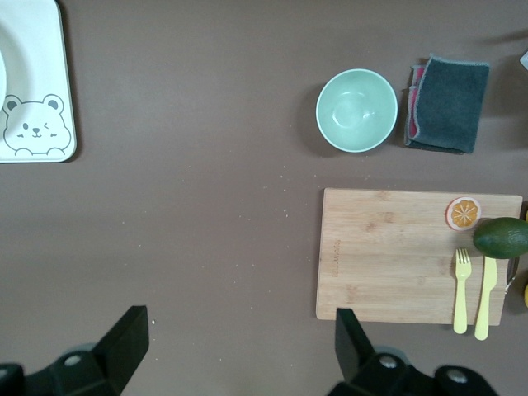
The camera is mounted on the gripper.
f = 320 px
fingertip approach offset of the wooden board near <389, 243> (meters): 0.38
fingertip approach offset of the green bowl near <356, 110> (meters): 0.37
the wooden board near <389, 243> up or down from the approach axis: down
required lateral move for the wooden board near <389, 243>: right
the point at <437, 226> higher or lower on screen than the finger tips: higher
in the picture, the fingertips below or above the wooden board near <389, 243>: below
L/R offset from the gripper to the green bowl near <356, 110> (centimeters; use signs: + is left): -16
